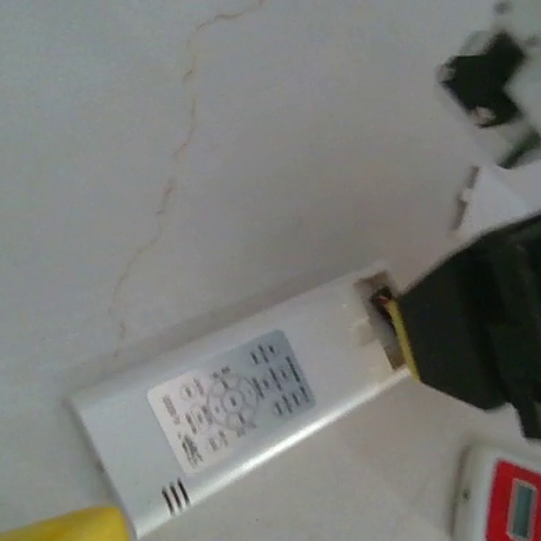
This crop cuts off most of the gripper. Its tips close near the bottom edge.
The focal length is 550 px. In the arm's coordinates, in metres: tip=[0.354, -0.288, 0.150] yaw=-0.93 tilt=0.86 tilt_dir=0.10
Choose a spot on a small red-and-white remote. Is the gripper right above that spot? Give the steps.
Small red-and-white remote: pixel (527, 504)
Going straight down, the gripper lands at: (172, 503)
Gap right in the picture ≈ 0.180 m
Gap up in the picture ≈ -0.007 m
Picture right, in the arm's axes = (cos(yaw), sin(yaw)) = (cos(-0.93), sin(-0.93)) = (0.598, -0.802)
Picture up, in the arm's axes = (-sin(yaw), cos(yaw)) = (0.802, 0.598)
Move = gap right × picture right + gap up × picture up = 0.180 × (0.598, -0.802) + (-0.007) × (0.802, 0.598) = (0.102, -0.149) m
Target = tip + move = (0.354, -0.288) + (0.102, -0.149) = (0.456, -0.437) m
Distance to move = √(0.102² + (-0.149)²) = 0.181 m
Lined up (within 0.02 m)? 0.181 ≥ 0.02, so no
